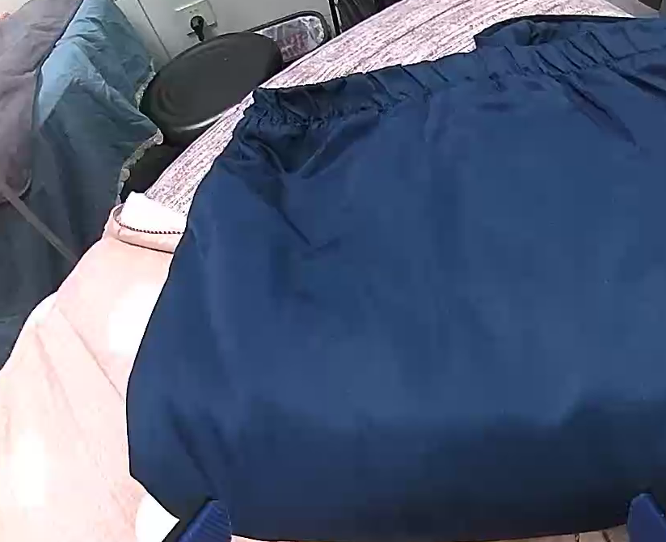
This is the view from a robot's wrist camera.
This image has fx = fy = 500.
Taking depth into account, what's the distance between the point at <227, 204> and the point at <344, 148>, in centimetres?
8.2
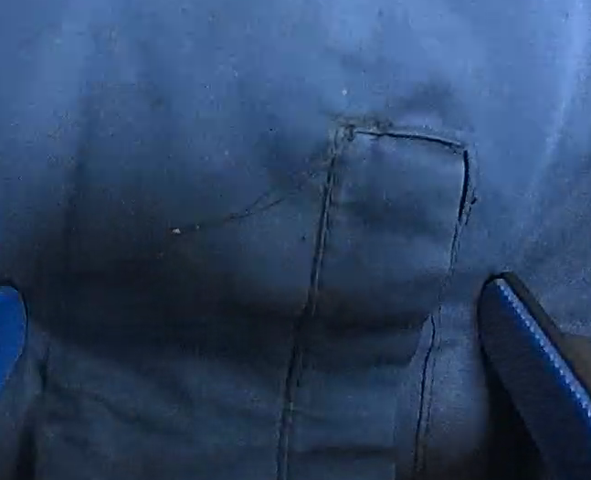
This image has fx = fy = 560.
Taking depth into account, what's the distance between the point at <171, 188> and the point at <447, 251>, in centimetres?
6.0
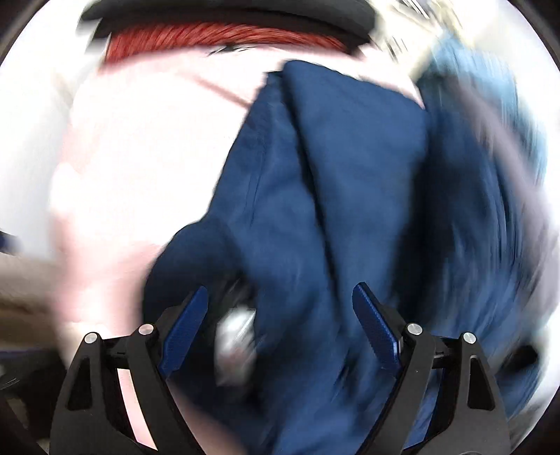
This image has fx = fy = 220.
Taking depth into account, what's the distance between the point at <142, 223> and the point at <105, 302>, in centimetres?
9.2
